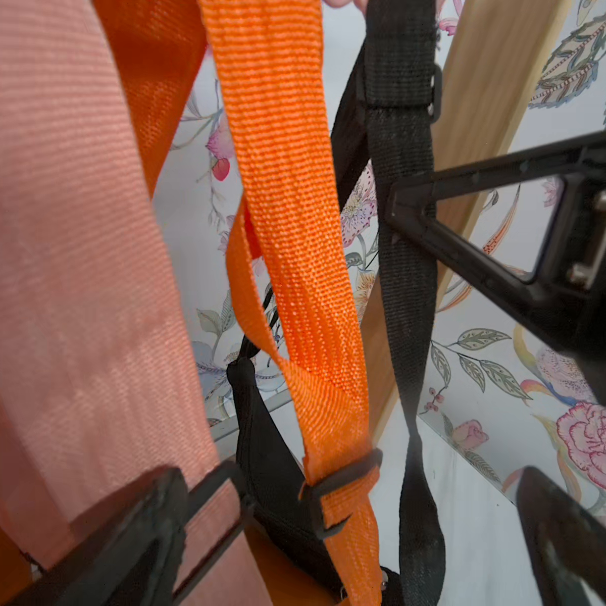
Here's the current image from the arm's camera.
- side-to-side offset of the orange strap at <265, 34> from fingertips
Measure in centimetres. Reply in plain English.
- The TCP must translate sideways to align with the orange strap at <265, 34>, by 1.9cm to the left.
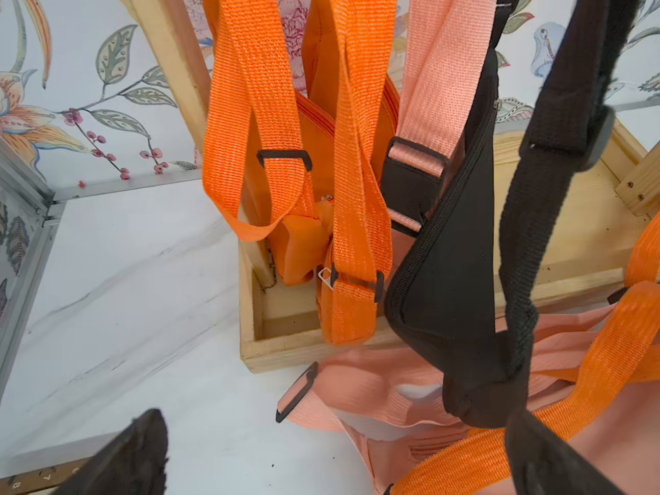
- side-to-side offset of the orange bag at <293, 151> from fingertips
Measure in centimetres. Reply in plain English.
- The TCP must translate sideways to align with the orange bag at <293, 151>, by 2.4cm to the left.
